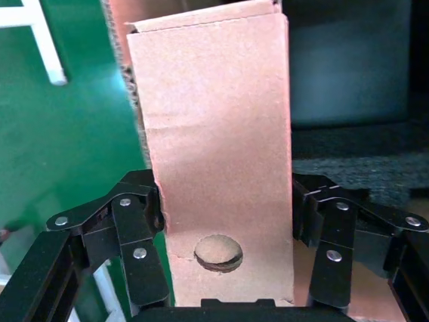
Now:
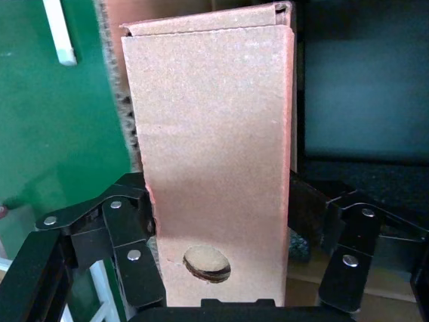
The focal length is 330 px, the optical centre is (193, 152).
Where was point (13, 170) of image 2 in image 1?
[12, 192]
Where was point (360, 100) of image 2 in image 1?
[312, 76]
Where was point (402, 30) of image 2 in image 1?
[335, 16]
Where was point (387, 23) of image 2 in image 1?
[322, 12]
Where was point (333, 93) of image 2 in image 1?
hidden
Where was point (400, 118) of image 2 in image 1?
[345, 87]
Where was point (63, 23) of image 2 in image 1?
[51, 45]
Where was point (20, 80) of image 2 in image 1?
[13, 104]
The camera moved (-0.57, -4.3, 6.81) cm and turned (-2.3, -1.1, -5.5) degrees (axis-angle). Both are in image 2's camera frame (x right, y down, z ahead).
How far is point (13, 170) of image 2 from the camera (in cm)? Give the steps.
In image 1: (12, 192)
Lens distortion: small
Without the rotation = (12, 192) rotated by (2.3, 1.1, 5.5) degrees = (18, 161)
Disparity in y = 161 - 170 = -9 px, too small to triangulate
Estimated depth ≈ 173.2 cm
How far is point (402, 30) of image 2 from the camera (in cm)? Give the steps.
In image 1: (335, 16)
Lens distortion: small
Without the rotation = (335, 16) rotated by (2.3, 1.1, 5.5) degrees = (358, 14)
Disparity in x = 358 - 402 = -44 px
Pixels from centre = 358 - 193 = 165 px
Depth = (focal length · move right - pixels from centre · move ahead) / disparity = (330 · (-0.57) - 165 · 6.81) / (-44) = (-188.1 - 1123.65) / (-44) = -1311.75 / (-44) = 29.8 cm
